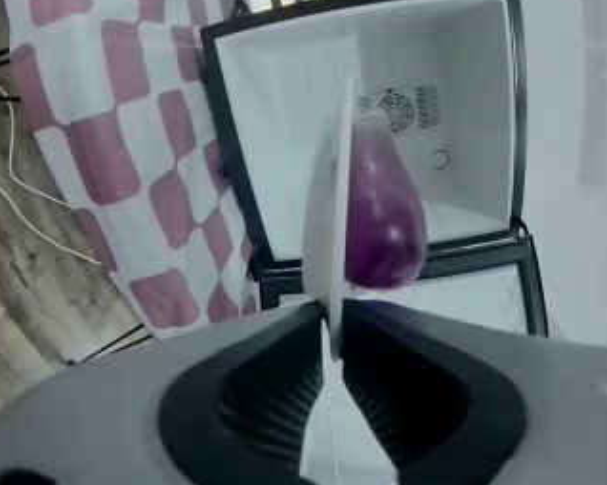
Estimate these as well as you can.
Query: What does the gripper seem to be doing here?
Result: Moving an eggplant into or out of an open box
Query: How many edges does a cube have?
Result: A cube has twelve edges.
Query: distance camera the eggplant seen at (382, 220)
Answer in cm. Round it.
Result: 14 centimeters
Query: Need depth of point (146, 77) from the camera. Answer in cm. Round it.
Result: 28 centimeters
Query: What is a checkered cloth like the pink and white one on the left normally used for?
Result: It is normally used to cover and protect a surface such as a table.
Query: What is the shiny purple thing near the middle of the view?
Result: It is an eggplant.
